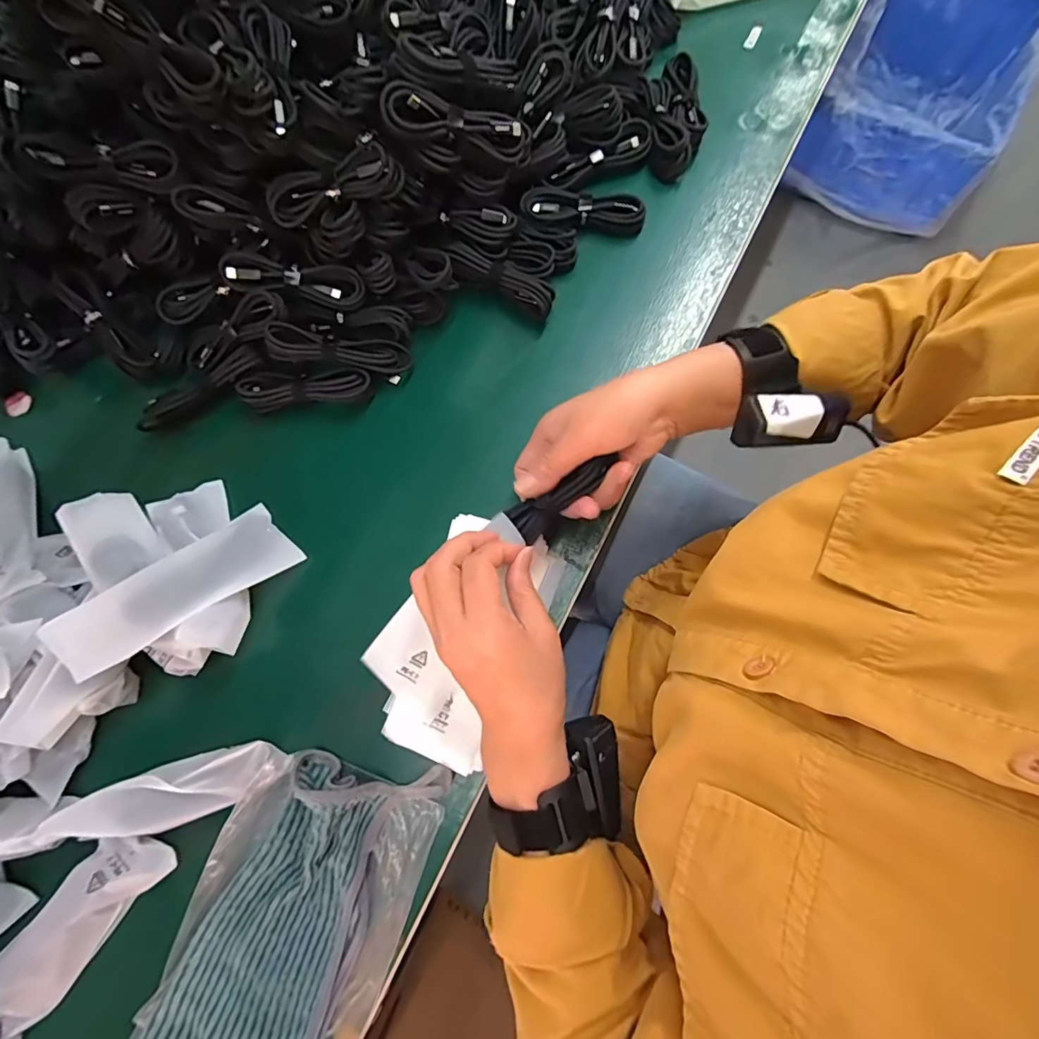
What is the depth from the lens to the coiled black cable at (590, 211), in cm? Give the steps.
Edges: (519, 204), (645, 219)
True span parallel to the image plane ≈ 11.7 cm
Span in pixels = √((645 - 519)² + (219 - 204)²) = 127 px
Focal length ≈ 500 px
Depth = focal length × true span / span in pixels = 500 × 11.7 / 127 = 46.1 cm
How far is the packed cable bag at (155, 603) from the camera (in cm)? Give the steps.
Edges: (58, 658), (282, 532)
True span parallel to the image plane ≈ 19.1 cm
Span in pixels = √((282 - 58)² + (658 - 532)²) = 257 px
Depth = focal length × true span / span in pixels = 500 × 19.1 / 257 = 37.2 cm
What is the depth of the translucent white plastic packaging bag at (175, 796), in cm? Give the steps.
Edges: (45, 838), (281, 751)
True span parallel to the image plane ≈ 17.6 cm
Span in pixels = √((281 - 45)² + (838 - 751)²) = 252 px
Depth = focal length × true span / span in pixels = 500 × 17.6 / 252 = 34.9 cm
